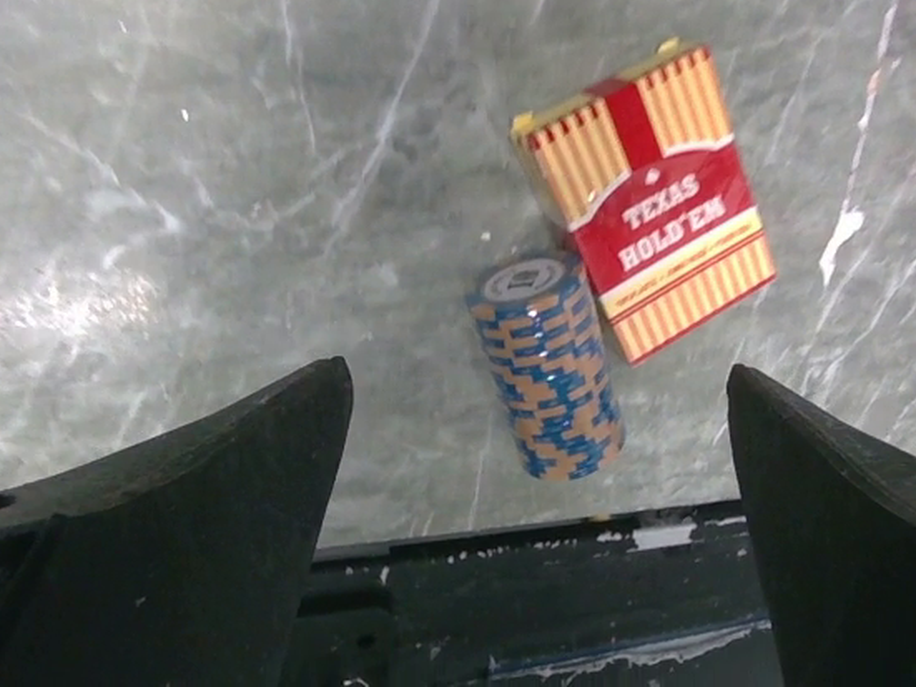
Width of the red-orange card box @ (x=657, y=203) please. Roughly is fine. Tell me briefly.
Answer: 7 centimeters or so.
Estimate how far the desk @ (x=112, y=138) lies from the red-orange card box @ (x=657, y=203) in the physical scene. Roughly is fine. Answer in a sentence.
Answer: My estimate is 16 centimeters.
